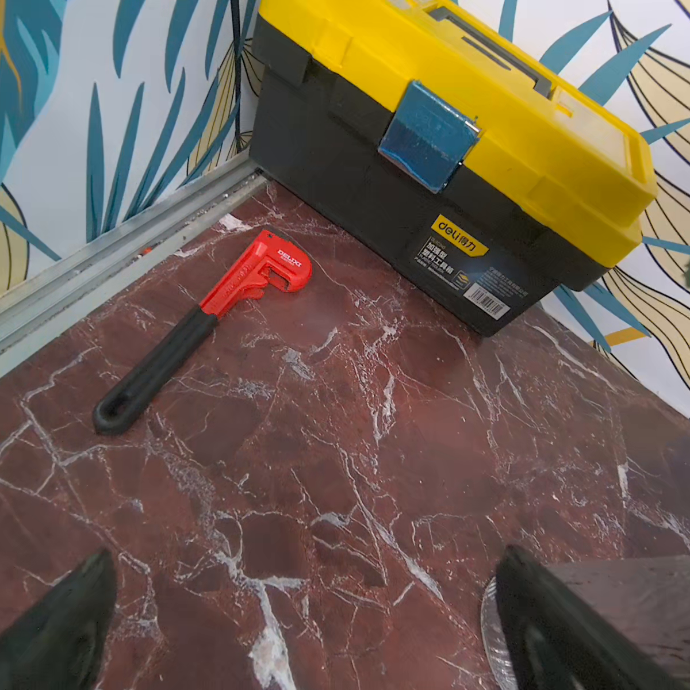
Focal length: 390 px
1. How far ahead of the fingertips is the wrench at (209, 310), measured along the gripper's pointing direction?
21.8 cm.
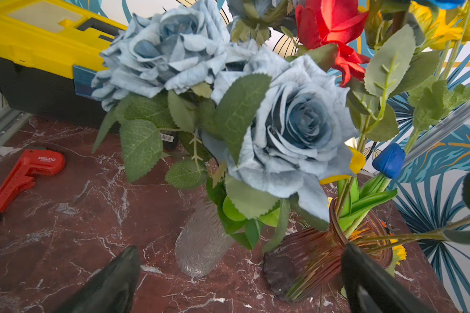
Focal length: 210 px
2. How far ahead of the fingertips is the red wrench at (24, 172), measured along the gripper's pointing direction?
21.2 cm.
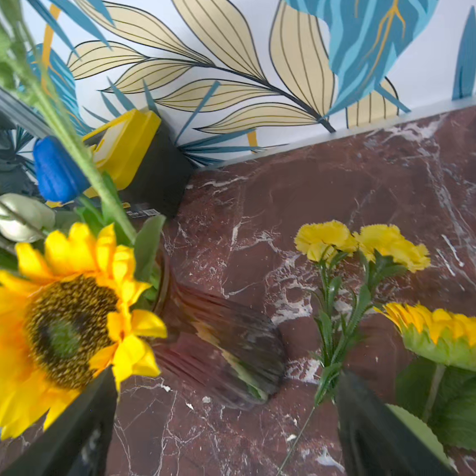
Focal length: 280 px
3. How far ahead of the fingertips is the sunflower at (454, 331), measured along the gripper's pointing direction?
9.6 cm.
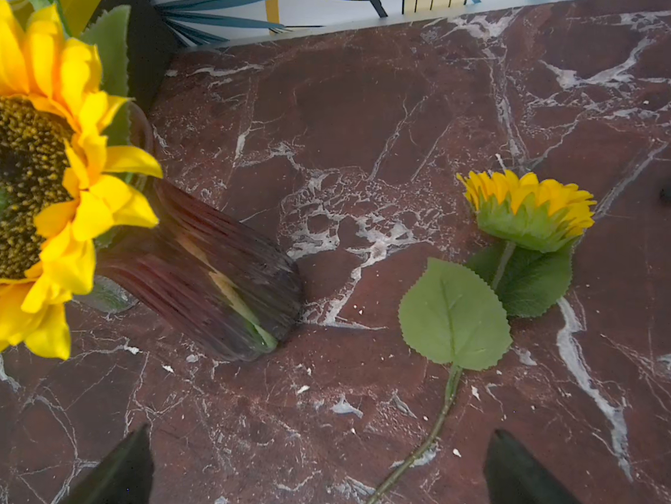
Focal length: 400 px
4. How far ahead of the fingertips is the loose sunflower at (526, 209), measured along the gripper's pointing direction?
19.0 cm.
